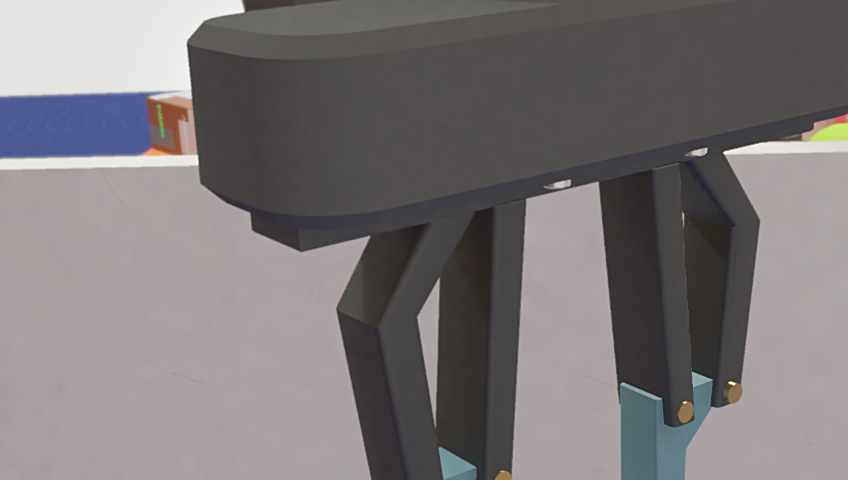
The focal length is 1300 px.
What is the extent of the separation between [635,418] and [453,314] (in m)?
0.057

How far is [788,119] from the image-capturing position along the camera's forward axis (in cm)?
25.2

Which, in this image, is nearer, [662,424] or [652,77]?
[652,77]

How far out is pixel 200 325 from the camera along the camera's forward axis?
0.636 meters

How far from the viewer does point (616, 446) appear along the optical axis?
24.44 inches

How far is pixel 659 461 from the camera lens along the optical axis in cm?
27.8

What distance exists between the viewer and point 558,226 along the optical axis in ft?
1.946

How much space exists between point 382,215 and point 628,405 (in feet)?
0.334

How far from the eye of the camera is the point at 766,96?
24.6cm

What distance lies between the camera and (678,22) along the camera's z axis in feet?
0.750

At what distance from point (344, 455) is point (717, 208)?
40.4cm

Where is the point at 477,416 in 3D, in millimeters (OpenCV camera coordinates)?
(10, 33, 245)

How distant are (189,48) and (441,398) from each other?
85 mm

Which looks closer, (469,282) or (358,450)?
(469,282)

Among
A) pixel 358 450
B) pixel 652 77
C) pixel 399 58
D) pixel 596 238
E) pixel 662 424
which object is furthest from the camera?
pixel 358 450

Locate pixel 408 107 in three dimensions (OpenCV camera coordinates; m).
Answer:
(-0.002, -0.020, 0.199)

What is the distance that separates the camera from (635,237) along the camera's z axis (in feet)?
0.870

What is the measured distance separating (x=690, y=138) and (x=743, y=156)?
34.7 centimetres

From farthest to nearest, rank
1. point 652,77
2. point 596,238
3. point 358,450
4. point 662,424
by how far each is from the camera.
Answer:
point 358,450
point 596,238
point 662,424
point 652,77

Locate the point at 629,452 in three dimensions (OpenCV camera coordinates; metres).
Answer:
(0.045, 0.046, 0.284)

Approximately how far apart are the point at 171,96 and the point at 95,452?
63.4 cm

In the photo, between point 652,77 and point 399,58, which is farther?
point 652,77

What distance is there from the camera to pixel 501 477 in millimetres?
247
